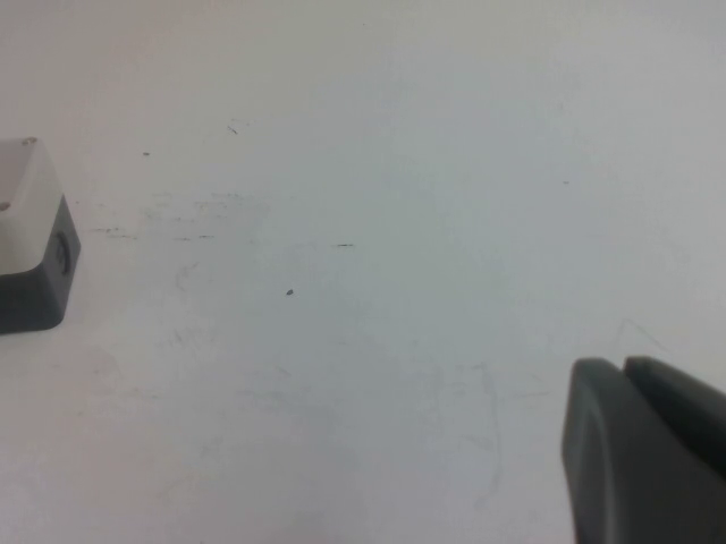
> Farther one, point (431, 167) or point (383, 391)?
point (431, 167)
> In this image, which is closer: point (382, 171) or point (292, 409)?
point (292, 409)
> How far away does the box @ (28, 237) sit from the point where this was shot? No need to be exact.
30 cm
